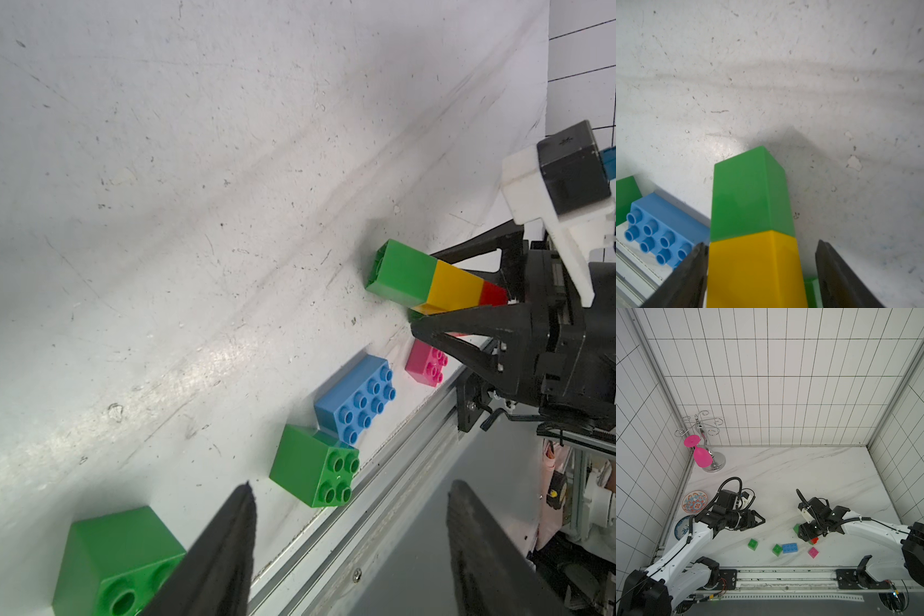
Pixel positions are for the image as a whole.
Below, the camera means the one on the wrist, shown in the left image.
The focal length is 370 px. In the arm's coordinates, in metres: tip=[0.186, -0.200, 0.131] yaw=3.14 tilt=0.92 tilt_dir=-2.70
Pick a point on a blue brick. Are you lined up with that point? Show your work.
Blue brick: at (355, 400)
Where the gripper would land, going straight down: (337, 498)
Gap right in the picture ≈ 0.128 m
Gap up in the picture ≈ -0.042 m (measured parallel to the ground, though from here the point appears above the landing spot)
Picture right, in the arm's axes = (cos(yaw), sin(yaw)) = (cos(3.14), sin(3.14)) = (-1.000, 0.002)
Picture up, in the arm's axes = (-sin(yaw), cos(yaw)) = (-0.002, -1.000)
Move = gap right × picture right + gap up × picture up = 0.128 × (-1.000, 0.002) + (-0.042) × (-0.002, -1.000) = (-0.128, 0.042) m
Target = tip + move = (0.186, -0.200) + (-0.128, 0.042) = (0.058, -0.158) m
Distance to move = √((-0.128)² + 0.042²) = 0.135 m
Lined up (within 0.02 m)? 0.135 ≥ 0.02, so no
